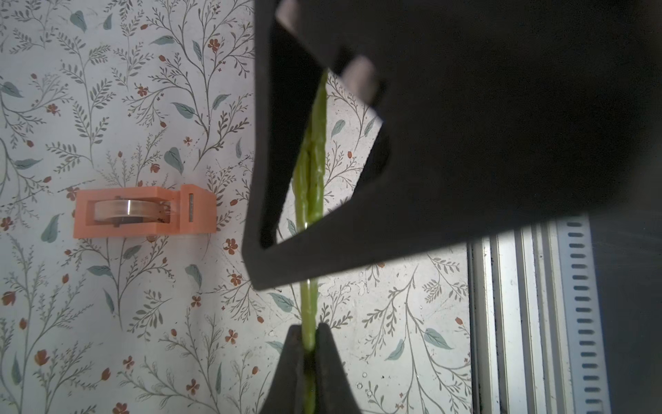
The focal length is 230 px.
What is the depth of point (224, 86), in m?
0.29
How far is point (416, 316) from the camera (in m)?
0.26
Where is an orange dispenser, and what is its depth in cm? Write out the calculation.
Position in the image: (129, 212)
Opposite edges: (143, 187), (145, 235)
Size in the image = sqrt((145 - 143)^2 + (235 - 187)^2) = 48 px
True size: about 4.2 cm
Distance = focal length * true size / size in the image = 230 * 4.2 / 48 = 20.1 cm
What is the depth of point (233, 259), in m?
0.27
